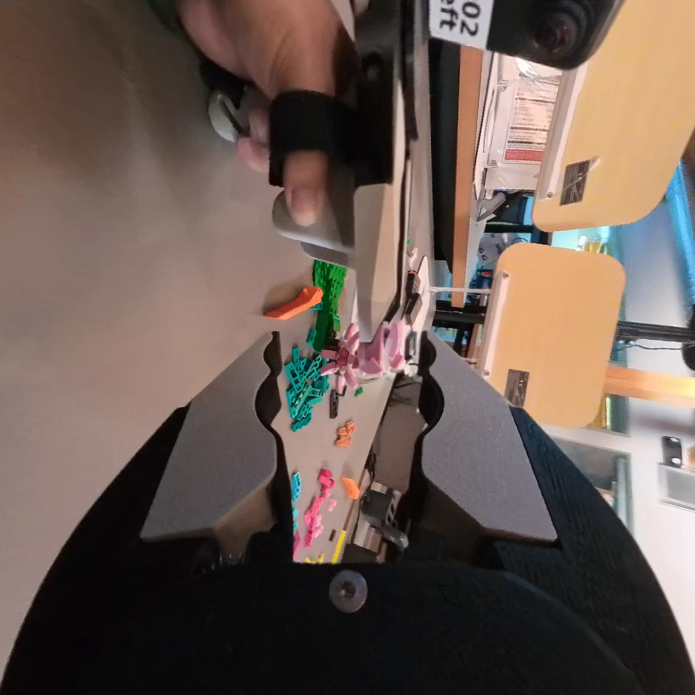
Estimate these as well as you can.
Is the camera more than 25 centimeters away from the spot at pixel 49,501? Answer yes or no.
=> No.
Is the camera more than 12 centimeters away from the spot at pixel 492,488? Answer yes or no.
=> No.
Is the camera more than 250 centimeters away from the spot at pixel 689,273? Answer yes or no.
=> Yes.
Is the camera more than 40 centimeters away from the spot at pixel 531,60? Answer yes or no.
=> No.
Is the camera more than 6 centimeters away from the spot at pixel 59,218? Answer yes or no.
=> Yes.
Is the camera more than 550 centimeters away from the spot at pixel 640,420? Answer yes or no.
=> No.
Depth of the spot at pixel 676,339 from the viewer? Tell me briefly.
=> Looks like 73.9 centimeters.
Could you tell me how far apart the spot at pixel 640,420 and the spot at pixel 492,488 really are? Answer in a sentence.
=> It comes to 478.4 centimeters.
